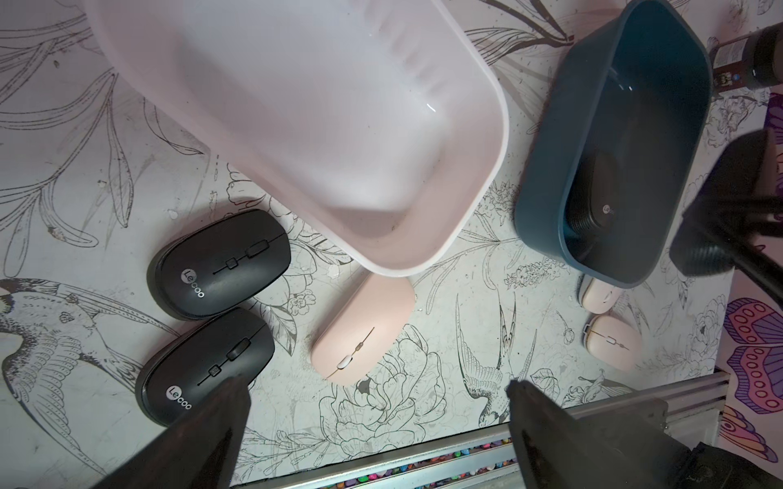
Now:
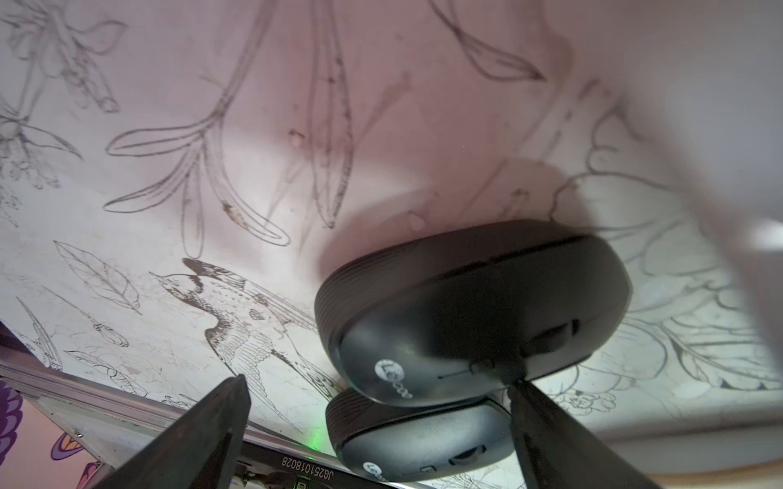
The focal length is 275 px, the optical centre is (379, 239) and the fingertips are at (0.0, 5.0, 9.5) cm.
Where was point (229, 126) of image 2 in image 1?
[59, 182]
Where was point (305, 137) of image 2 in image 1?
[106, 183]
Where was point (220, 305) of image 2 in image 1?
[29, 319]
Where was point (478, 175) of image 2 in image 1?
[193, 188]
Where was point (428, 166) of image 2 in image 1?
[171, 188]
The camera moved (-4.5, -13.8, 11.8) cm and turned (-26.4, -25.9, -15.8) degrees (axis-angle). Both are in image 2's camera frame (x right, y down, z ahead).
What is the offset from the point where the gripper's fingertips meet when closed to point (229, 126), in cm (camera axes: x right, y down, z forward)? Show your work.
Match in image 1: (59, 182)
Lens distortion: small
Corrected for the turn = (59, 182) rotated by (26.4, 25.9, 15.8) degrees = (256, 3)
Disparity in y = 3 − 126 = -123 px
Pixels from centre = 3 − 239 = -236 px
Depth = (focal length × move down − pixels from centre × move ahead) / disparity = (275 × (-13.8) − (-236) × 11.8) / (-123) = (-3795 − (-2784.8)) / (-123) = -1010.2 / (-123) = 8.2 cm
Right of the camera ≈ -4.5 cm
Down from the camera ≈ -3.2 cm
Offset = (right, down, depth) − fingertips = (-4.5, -3.2, 8.2) − (0.0, 5.0, 9.5) = (-4.5, -8.2, -1.3) cm
If I closed now, would that point be between the fingertips? no
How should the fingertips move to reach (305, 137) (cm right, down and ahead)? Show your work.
Match in image 1: (106, 183)
Lens distortion: small
Corrected for the turn = (106, 183) rotated by (26.4, 25.9, 15.8) degrees = (287, 7)
Disparity in y = 7 − 137 = -130 px
Pixels from centre = 7 − 239 = -232 px
Depth = (focal length × move down − pixels from centre × move ahead) / disparity = (275 × (-13.8) − (-232) × 11.8) / (-130) = (-3795 − (-2737.6)) / (-130) = -1057.4 / (-130) = 8.1 cm
Right of the camera ≈ -2.2 cm
Down from the camera ≈ -2.8 cm
Offset = (right, down, depth) − fingertips = (-2.2, -2.8, 8.1) − (0.0, 5.0, 9.5) = (-2.2, -7.8, -1.4) cm
If I closed now, would that point be between the fingertips? no
